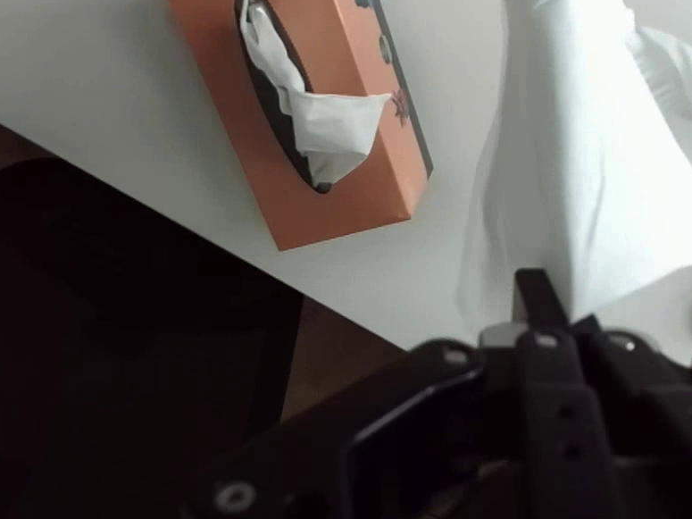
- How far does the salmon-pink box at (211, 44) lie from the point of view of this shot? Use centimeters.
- It's roughly 47.7 cm from the lens.
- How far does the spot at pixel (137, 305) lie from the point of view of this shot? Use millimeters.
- It's roughly 849 mm from the lens.
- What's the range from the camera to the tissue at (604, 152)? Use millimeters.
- It's 149 mm away.
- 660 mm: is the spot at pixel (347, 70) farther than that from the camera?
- no
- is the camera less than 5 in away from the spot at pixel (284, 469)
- yes
